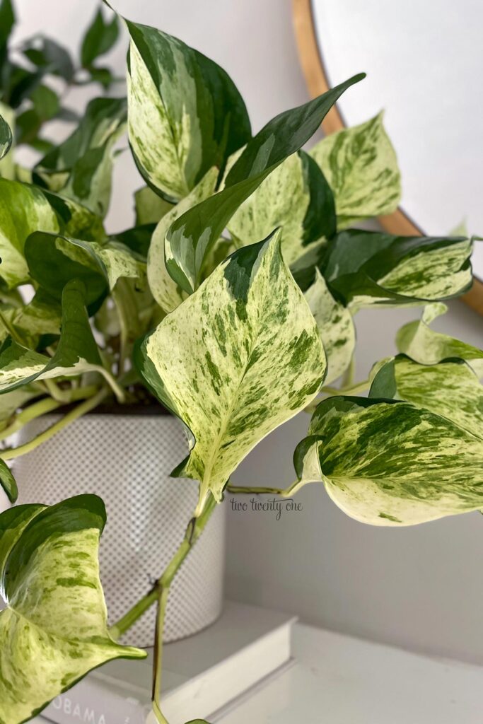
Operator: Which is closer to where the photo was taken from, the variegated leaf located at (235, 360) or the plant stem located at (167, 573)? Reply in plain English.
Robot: the variegated leaf
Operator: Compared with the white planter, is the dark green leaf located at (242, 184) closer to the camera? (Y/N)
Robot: Y
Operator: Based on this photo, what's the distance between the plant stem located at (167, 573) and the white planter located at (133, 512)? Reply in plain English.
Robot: Roughly 10.1cm.
